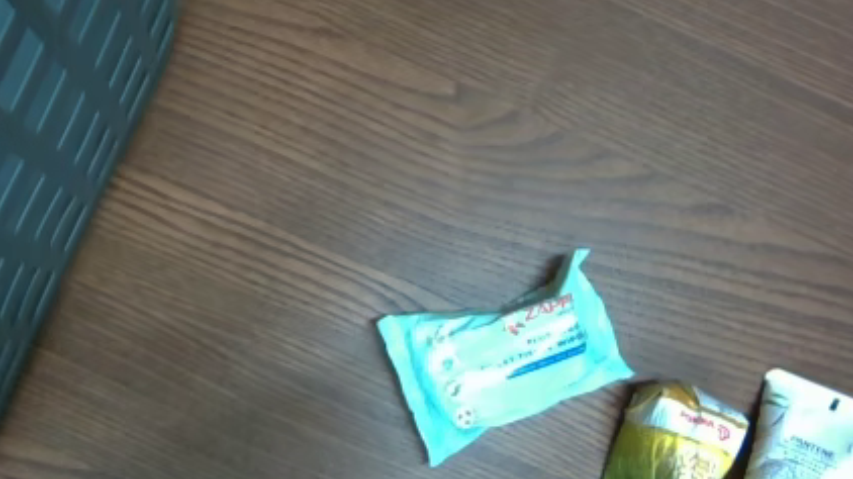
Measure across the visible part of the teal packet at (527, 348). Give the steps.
Actual span ≈ 12.1 cm
Endpoints: (404, 393), (607, 319)
Span in pixels = √((607 − 404)² + (393 − 319)²) = 216 px
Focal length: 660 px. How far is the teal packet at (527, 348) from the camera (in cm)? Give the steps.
Distance from the camera = focal length × actual span / span in pixels = 660 × 12.1 / 216 = 37.0 cm
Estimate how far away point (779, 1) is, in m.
0.411
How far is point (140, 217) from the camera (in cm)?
36.6
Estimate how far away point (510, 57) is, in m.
0.393
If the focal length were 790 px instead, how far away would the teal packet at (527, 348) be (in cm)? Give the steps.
Distance from the camera = focal length × actual span / span in pixels = 790 × 12.1 / 216 = 44.3 cm
